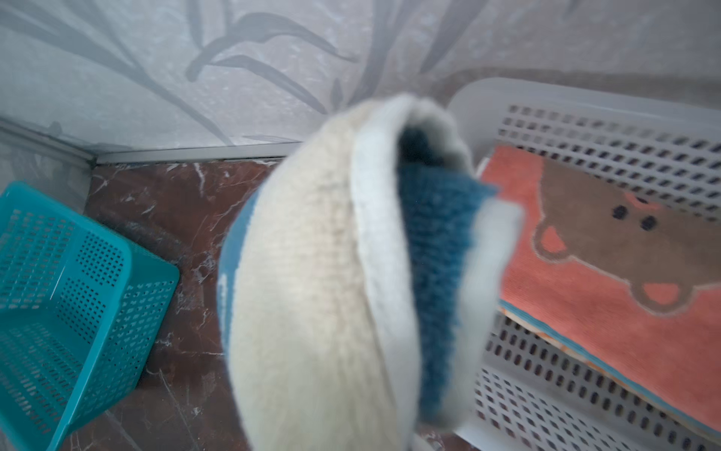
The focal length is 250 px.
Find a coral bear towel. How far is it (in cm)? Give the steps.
Position in the image: (612, 280)
Endpoints: (581, 354), (642, 199)
Span in pixels = sqrt((642 - 581)^2 + (354 - 199)^2) = 167 px
True span ≈ 13.5 cm
Depth = focal length * true span / span in pixels = 250 * 13.5 / 167 = 20.2 cm
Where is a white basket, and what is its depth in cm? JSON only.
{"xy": [549, 404], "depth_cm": 24.8}
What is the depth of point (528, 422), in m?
0.232
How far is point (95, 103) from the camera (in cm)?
38.4
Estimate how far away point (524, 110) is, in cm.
24.9
